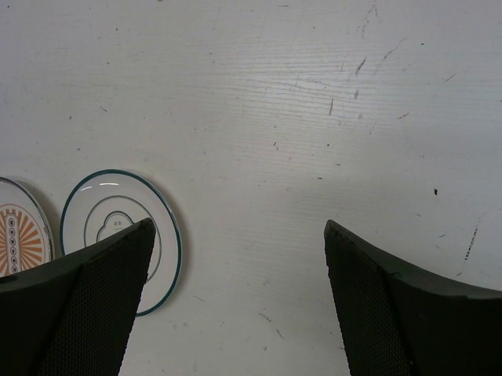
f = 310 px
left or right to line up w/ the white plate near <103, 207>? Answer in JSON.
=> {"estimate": "left"}
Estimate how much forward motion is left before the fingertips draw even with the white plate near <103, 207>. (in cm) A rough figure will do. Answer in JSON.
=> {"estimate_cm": 15}
